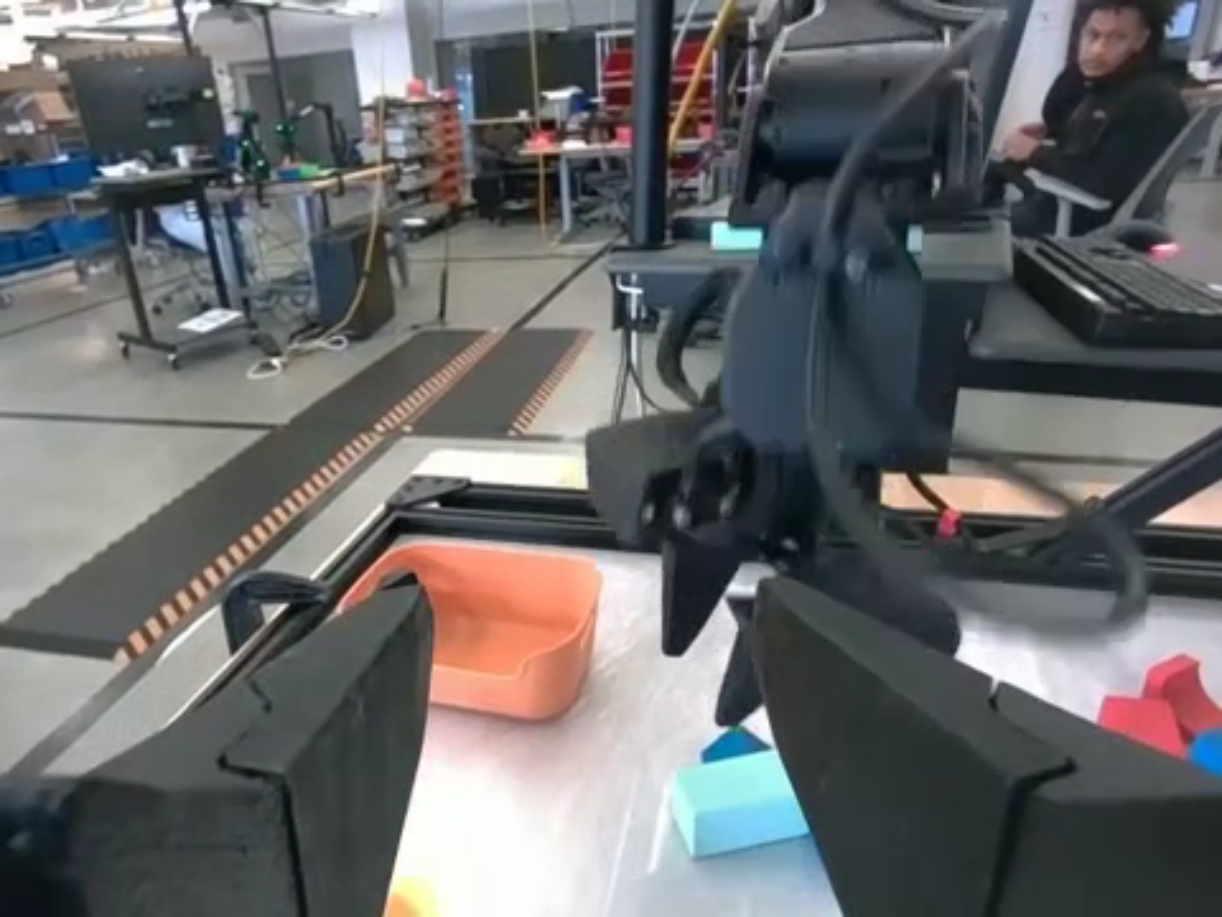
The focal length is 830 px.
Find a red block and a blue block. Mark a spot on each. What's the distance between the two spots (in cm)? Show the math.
Red block: pixel (1139, 717), depth ≈ 42.1 cm
Blue block: pixel (737, 811), depth ≈ 38.7 cm
Difference in the image plane ≈ 22.0 cm
Depth difference = 42.1 - 38.7 = 3.4 cm
Distance = √(difference in the image plane² + depth difference²) = √(22.0² + 3.4²) = 22.3 cm
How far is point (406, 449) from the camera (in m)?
2.916
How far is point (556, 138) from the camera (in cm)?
535.2
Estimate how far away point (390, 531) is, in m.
0.703
